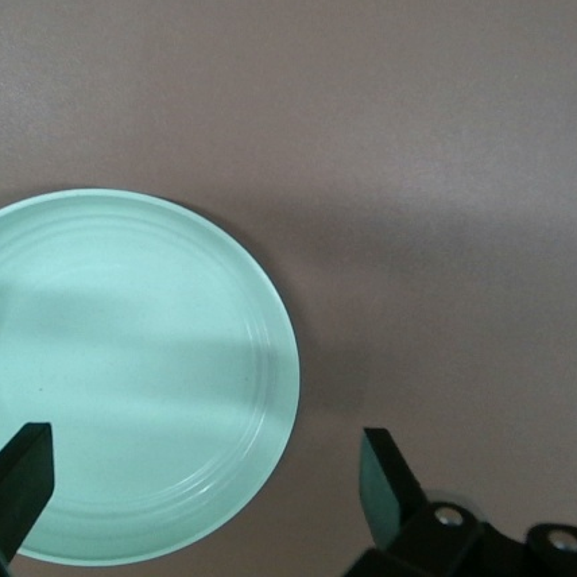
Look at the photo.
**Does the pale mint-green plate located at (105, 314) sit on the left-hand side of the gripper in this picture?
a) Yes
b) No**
a)

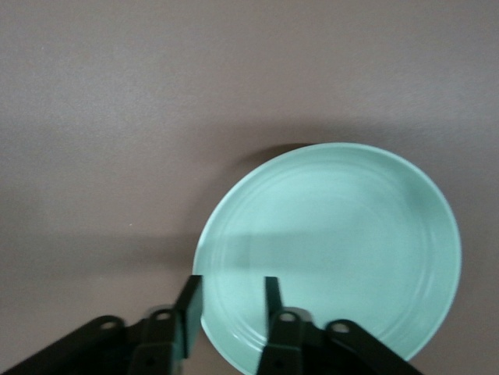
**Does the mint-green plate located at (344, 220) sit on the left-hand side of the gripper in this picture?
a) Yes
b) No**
b)

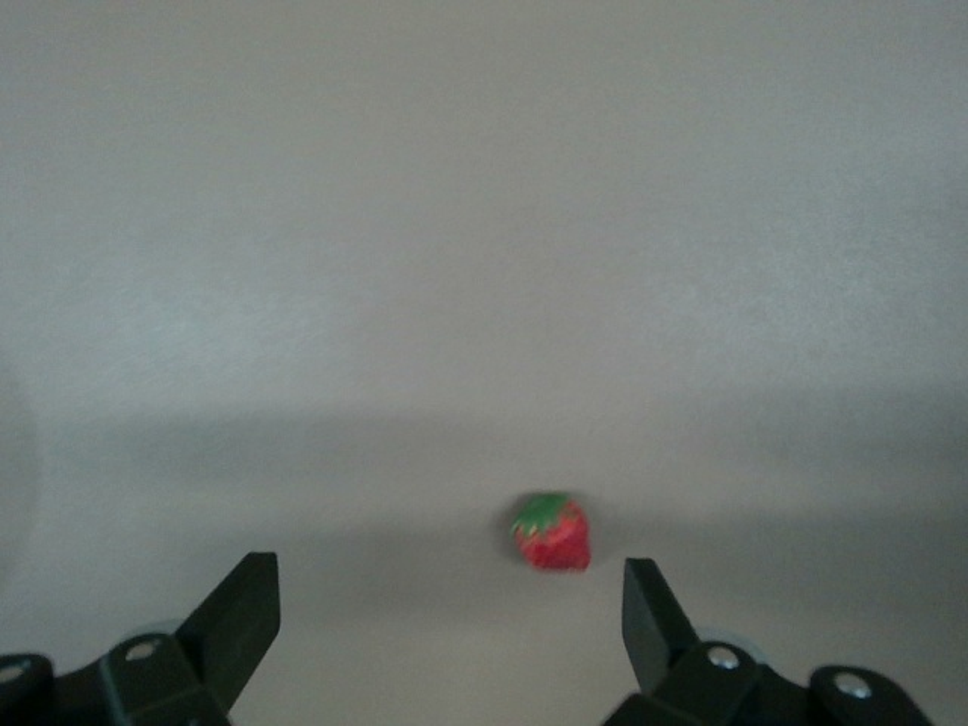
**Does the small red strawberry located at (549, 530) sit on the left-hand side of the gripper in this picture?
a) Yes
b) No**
b)

